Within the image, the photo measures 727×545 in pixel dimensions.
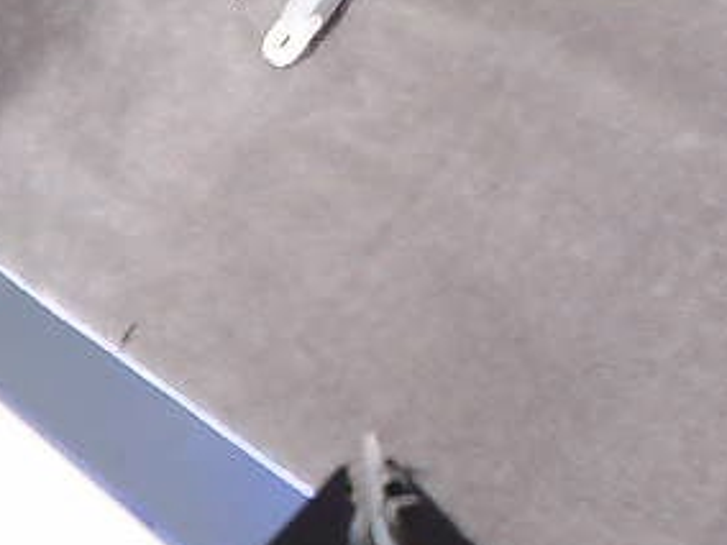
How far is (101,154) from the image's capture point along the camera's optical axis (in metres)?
0.487

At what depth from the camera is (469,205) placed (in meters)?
0.399

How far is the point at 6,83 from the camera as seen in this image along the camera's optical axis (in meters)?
0.534

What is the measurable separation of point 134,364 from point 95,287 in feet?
0.140

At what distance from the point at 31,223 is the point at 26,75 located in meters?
0.084

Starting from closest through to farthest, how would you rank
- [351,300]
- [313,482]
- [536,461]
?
[536,461], [313,482], [351,300]

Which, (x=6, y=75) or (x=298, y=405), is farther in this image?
(x=6, y=75)

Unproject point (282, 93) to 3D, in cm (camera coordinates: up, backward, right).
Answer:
(7.1, -45.9, -3.2)

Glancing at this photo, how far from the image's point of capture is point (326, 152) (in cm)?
43.6

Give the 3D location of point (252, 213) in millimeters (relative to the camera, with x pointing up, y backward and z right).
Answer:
(22, -438, -42)

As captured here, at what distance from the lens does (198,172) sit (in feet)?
1.508

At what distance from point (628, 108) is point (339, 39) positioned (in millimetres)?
127

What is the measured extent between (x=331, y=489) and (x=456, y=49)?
32.9cm

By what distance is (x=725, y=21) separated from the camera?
38.5 centimetres

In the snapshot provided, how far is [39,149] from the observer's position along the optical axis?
505mm

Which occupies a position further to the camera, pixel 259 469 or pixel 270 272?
pixel 270 272

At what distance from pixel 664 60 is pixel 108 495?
0.244m

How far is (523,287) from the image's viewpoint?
37.5cm

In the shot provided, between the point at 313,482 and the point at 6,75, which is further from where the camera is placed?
the point at 6,75

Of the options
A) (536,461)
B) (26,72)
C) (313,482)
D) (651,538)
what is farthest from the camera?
(26,72)

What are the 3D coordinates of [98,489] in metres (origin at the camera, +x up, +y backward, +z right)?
(-0.077, -0.407, -0.093)

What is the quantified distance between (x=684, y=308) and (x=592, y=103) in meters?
0.085

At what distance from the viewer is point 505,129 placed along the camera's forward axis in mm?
406
